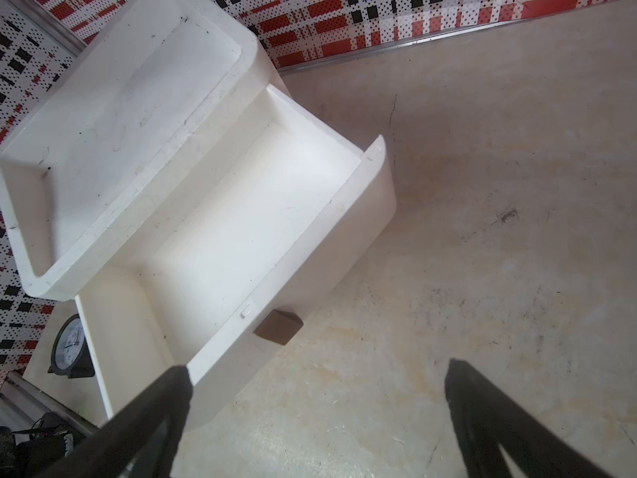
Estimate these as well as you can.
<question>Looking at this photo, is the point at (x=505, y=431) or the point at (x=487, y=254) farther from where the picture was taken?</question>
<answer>The farther one is the point at (x=487, y=254).</answer>
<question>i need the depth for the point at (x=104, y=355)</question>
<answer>Close to 0.208 m.</answer>
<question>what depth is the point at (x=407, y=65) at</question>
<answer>It's roughly 0.476 m from the lens.</answer>
